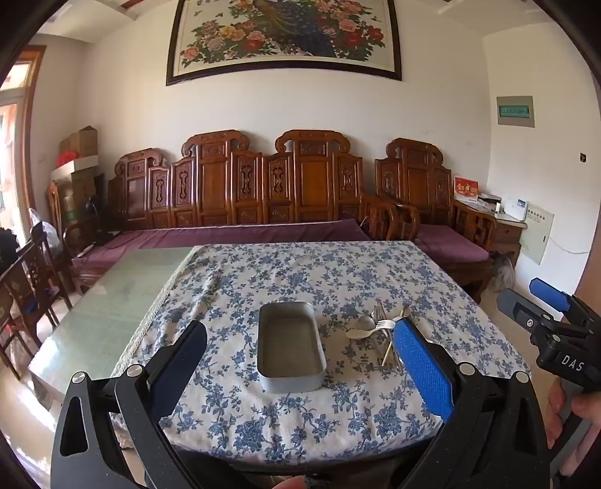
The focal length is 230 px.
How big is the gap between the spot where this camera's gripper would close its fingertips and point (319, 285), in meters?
0.56

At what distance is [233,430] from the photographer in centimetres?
29.0

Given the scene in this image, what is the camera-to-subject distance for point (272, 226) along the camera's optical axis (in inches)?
58.86

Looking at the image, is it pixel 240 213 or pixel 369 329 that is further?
pixel 240 213

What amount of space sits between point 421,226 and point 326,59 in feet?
4.62

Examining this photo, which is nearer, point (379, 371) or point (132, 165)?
point (379, 371)

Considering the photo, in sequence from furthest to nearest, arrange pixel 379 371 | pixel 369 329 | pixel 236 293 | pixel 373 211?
pixel 373 211 → pixel 236 293 → pixel 369 329 → pixel 379 371

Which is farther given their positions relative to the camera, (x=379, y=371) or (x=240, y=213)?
(x=240, y=213)

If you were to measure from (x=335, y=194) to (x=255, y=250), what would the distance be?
873mm

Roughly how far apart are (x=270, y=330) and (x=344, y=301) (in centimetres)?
22.3

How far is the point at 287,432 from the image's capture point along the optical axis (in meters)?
0.29

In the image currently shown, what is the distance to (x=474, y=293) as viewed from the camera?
123.9 cm

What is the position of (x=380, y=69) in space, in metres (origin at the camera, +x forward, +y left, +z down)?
(1.229, -0.601, -1.390)

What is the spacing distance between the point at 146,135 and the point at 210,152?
640mm

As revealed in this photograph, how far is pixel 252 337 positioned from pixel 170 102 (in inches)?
71.17

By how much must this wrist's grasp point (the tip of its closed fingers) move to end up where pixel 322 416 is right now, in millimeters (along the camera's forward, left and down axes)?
(191, -37, 236)

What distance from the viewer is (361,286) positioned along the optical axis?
67.8cm

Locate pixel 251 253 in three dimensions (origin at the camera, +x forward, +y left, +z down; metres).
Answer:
(0.875, 0.187, -0.009)

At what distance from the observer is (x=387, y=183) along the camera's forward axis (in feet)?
5.08

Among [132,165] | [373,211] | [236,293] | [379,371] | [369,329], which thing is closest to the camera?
[379,371]

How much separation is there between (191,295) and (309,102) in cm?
146.1

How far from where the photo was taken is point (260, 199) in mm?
1536

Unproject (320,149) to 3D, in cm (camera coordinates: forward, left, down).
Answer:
(147.5, -14.1, -73.9)

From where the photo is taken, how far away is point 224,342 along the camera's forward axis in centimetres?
47.6

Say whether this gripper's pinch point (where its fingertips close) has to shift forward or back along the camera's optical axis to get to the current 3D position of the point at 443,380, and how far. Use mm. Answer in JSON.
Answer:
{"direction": "back", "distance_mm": 66}

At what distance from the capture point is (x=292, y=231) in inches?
55.53

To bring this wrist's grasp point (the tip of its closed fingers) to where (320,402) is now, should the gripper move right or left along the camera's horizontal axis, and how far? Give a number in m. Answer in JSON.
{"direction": "right", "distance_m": 0.036}
